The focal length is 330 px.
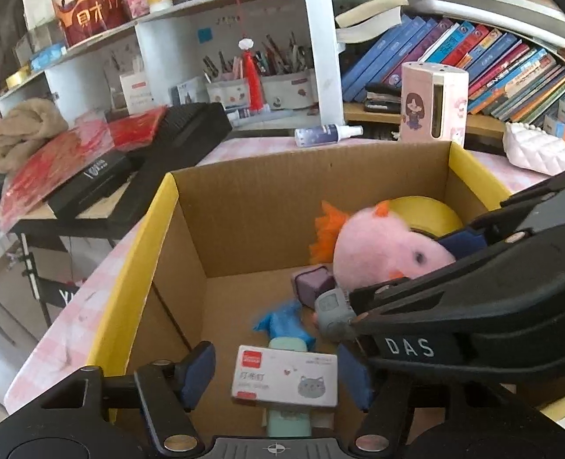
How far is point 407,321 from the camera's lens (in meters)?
0.080

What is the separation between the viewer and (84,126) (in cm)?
69.2

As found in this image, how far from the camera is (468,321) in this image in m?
0.062

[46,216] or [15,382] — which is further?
[46,216]

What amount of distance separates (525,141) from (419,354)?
504 mm

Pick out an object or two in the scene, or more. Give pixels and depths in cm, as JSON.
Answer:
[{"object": "mint case", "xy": [289, 422], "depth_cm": 13.2}, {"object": "open cardboard box", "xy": [232, 211], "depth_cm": 26.7}, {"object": "purple cube", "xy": [312, 282], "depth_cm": 24.3}, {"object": "spray bottle", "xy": [327, 134], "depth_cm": 53.1}, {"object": "white staple box", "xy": [286, 382], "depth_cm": 14.0}]

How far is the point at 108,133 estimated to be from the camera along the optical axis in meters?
0.600

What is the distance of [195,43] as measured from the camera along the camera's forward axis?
0.783m

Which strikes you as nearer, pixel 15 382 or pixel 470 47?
pixel 15 382

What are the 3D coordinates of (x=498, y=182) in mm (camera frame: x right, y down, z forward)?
(143, -36, 183)

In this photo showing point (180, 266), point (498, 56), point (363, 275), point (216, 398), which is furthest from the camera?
point (498, 56)

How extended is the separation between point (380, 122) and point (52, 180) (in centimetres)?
65.3

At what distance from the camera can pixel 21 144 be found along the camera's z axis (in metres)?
0.711

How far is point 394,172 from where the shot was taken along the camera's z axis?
0.249 metres

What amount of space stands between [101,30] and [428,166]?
80.7 cm

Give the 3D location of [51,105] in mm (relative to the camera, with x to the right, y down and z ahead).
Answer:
(-683, -398, 752)

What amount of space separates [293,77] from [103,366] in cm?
70.1

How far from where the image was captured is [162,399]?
0.233ft
